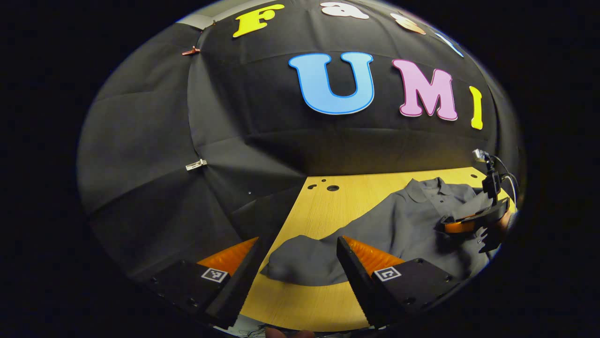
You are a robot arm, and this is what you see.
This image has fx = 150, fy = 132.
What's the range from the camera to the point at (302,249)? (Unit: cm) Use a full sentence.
In camera coordinates, the point at (302,249) has a depth of 32.4 centimetres.
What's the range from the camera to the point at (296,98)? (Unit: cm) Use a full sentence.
In camera coordinates, the point at (296,98) has a depth of 52.5 centimetres.
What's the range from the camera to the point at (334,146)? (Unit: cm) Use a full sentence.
In camera coordinates, the point at (334,146) has a depth of 63.1 centimetres.
